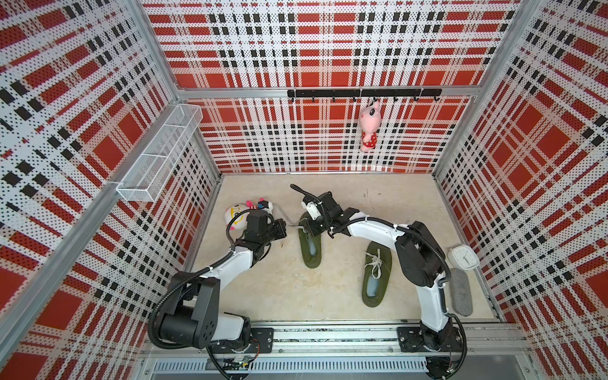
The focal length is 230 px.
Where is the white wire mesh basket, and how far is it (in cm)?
(142, 183), 69.3 cm
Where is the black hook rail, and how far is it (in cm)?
(416, 94), 90.8 cm
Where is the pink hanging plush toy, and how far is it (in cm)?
(370, 114), 91.9 cm
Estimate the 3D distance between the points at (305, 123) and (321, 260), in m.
0.607
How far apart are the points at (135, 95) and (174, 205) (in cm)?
40.1
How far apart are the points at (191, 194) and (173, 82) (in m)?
0.455
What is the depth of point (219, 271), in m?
0.502
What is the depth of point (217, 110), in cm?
99.1
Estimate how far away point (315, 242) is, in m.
0.931
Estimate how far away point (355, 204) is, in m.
1.116
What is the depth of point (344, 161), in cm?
126.1
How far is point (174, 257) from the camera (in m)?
0.914
